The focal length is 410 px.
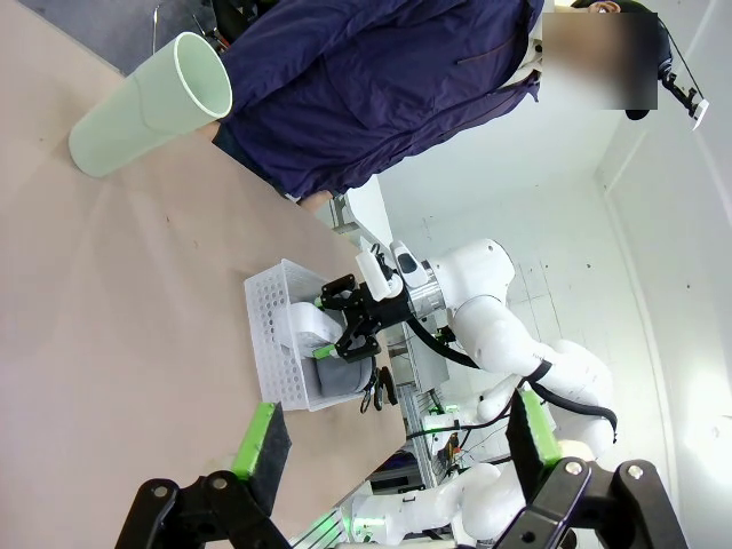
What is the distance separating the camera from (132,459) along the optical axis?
31.3cm

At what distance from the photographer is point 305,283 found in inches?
26.82

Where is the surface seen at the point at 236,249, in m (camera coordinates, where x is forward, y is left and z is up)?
(0.594, 0.193, 0.046)

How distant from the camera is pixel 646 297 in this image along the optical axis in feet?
9.491

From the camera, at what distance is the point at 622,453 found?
2825 millimetres

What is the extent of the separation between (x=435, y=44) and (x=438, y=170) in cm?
254.5

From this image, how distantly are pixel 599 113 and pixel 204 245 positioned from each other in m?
2.946

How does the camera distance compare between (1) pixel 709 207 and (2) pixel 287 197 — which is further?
(1) pixel 709 207

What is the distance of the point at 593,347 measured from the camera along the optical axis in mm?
3112

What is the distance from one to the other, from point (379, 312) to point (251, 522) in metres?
0.535

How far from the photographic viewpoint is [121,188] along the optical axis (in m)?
0.390

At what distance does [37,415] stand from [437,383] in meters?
2.209

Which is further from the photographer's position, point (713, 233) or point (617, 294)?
point (617, 294)

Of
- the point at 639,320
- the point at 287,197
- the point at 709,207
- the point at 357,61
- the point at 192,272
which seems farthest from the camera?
the point at 639,320

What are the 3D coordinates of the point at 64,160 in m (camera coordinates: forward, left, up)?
(0.314, 0.292, 0.116)

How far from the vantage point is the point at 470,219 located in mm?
3659

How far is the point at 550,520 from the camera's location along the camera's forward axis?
0.078 m

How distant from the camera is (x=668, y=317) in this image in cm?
257.9

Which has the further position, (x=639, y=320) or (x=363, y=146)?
(x=639, y=320)

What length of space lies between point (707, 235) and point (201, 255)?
270.6 centimetres

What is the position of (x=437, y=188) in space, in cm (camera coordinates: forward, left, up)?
(329.2, -58.0, 75.6)

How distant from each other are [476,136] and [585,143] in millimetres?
977

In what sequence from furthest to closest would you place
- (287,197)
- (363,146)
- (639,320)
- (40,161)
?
(639,320) → (287,197) → (363,146) → (40,161)
